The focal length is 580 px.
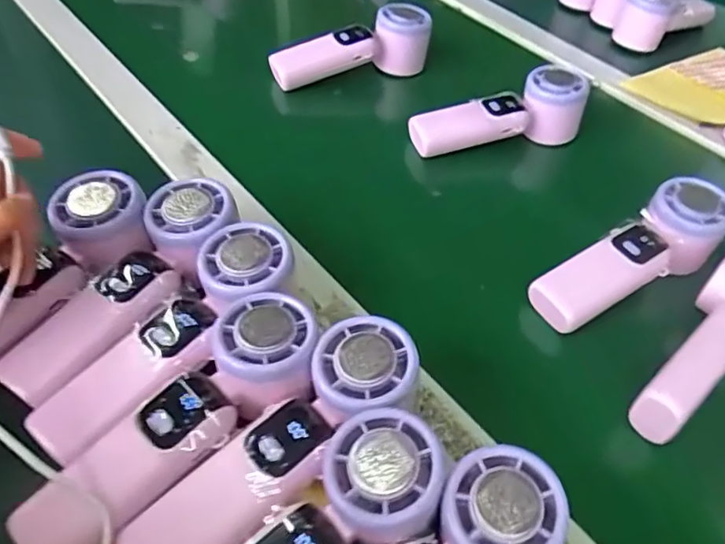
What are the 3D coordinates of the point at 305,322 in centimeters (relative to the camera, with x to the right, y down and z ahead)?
(-3.1, 2.8, 32.5)

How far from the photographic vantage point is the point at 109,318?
354 mm

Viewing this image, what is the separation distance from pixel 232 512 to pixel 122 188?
22.2 cm

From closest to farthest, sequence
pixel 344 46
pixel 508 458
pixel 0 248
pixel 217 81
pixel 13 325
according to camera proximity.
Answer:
1. pixel 508 458
2. pixel 0 248
3. pixel 13 325
4. pixel 344 46
5. pixel 217 81

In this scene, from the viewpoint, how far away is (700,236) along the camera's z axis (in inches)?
15.90

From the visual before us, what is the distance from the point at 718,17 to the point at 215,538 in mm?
829

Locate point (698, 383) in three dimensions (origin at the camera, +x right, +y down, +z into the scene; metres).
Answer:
(0.194, 0.064, 0.322)

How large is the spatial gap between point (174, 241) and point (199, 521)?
0.168 m

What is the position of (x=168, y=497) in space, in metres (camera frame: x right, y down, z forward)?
(-0.092, 0.107, 0.286)

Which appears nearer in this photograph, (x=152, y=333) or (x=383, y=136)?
(x=152, y=333)

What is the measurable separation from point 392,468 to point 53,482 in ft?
0.516

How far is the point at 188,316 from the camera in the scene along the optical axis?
13.60 inches

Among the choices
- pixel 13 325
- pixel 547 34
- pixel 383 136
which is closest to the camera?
pixel 13 325

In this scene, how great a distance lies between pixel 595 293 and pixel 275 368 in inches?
8.89

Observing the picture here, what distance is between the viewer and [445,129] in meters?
0.522

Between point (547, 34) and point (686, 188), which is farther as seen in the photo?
point (547, 34)

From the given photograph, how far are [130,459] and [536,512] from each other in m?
0.193

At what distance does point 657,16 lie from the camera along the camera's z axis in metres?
0.641

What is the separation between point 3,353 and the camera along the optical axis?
343mm

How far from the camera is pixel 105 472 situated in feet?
0.948

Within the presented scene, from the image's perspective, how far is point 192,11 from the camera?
780 mm

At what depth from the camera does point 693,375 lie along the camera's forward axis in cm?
32.4
